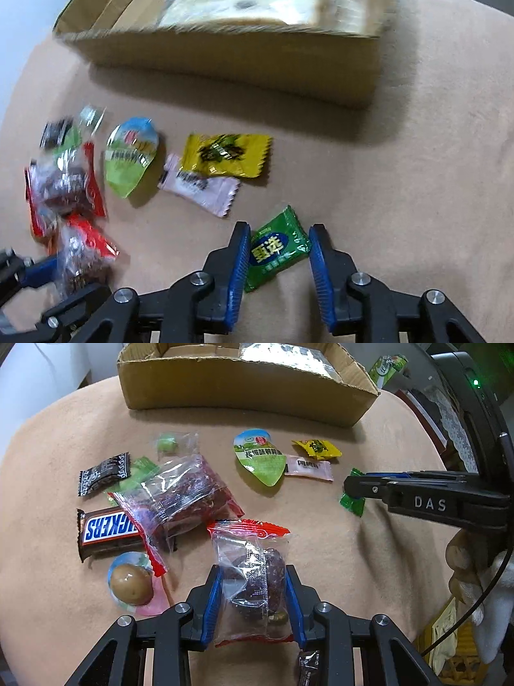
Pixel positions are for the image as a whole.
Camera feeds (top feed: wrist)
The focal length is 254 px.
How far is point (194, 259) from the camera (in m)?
0.127
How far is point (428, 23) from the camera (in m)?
0.142
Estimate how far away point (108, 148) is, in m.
0.135
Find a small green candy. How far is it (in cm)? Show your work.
Location: (277, 255)
Endpoints: (256, 230), (281, 271)
Span in pixels = √((281 − 256)² + (271 − 230)²) = 48 px
True span ≈ 2.4 cm
Depth = focal length × true span / span in pixels = 254 × 2.4 / 48 = 12.7 cm
